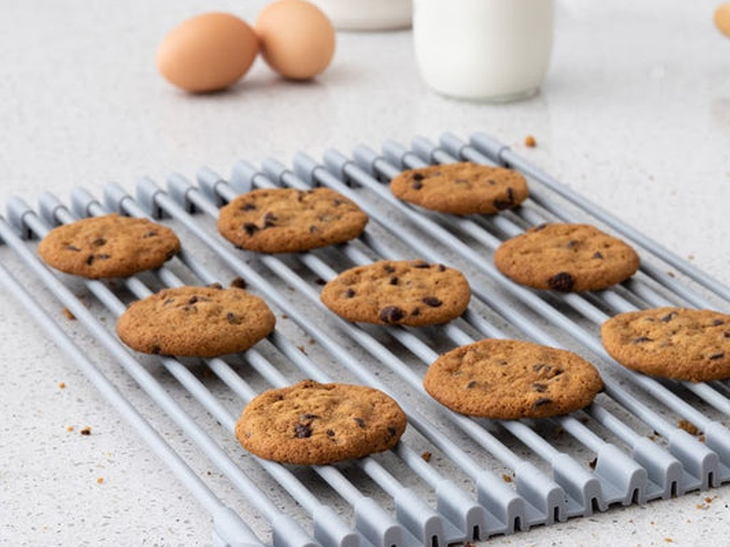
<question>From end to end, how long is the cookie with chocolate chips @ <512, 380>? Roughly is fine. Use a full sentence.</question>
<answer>Lengthwise, the cookie with chocolate chips @ <512, 380> comes in at around 75 mm.</answer>
